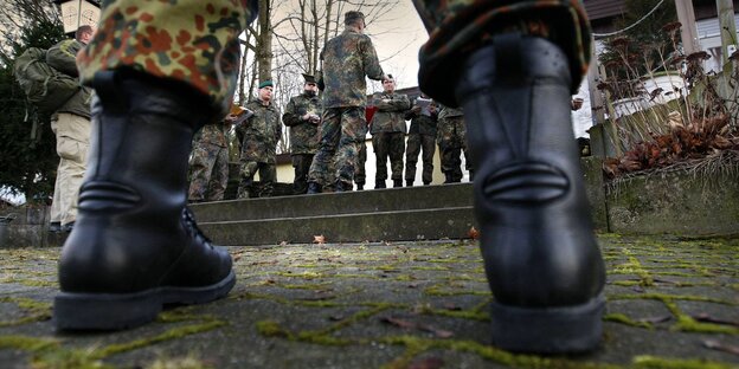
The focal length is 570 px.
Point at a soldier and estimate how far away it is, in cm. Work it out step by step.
Location: (70, 133)
Edge pixels: (65, 230), (77, 28)
Apparent span = √((77 − 65)² + (230 − 28)²) = 202 px
Actual span ≈ 172.5 cm
Distance = focal length × actual span / apparent span = 570 × 172.5 / 202 = 486.8 cm
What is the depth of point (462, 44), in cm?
167.3
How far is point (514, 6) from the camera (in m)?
1.629
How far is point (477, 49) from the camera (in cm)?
168.0
